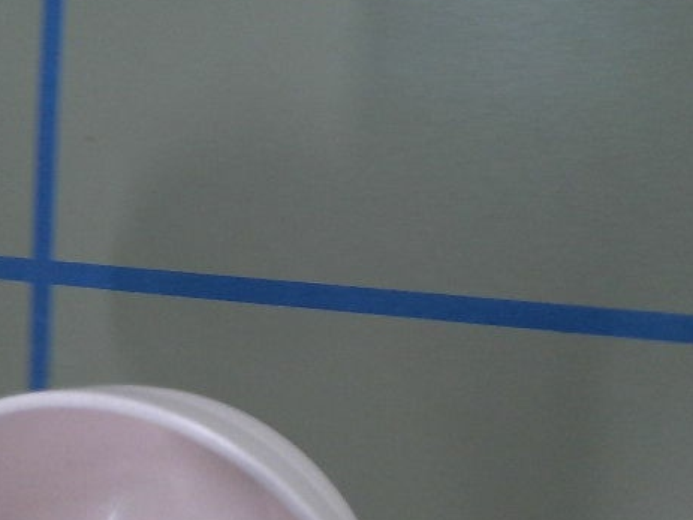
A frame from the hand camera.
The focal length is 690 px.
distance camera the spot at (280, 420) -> About 27.8 cm.
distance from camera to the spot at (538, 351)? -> About 25.9 cm.
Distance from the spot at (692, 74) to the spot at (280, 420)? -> About 20.1 cm.
